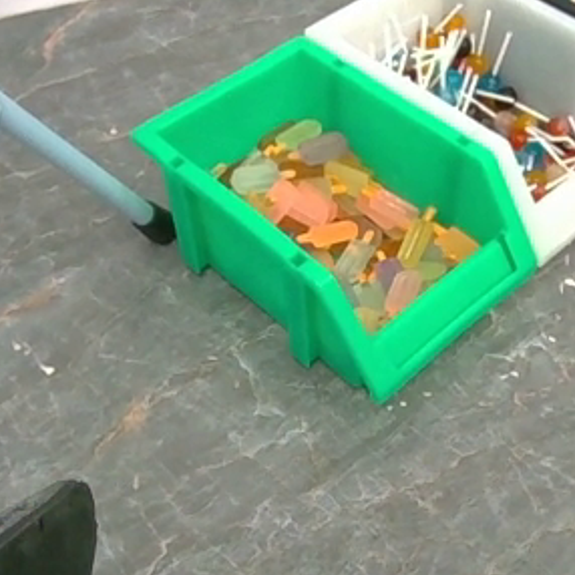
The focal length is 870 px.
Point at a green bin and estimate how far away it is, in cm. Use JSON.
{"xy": [298, 83], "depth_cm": 48.7}
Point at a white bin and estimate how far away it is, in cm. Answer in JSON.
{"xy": [571, 71], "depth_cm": 50.4}
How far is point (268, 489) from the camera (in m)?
0.412
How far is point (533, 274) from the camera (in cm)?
48.7
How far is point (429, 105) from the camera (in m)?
0.447
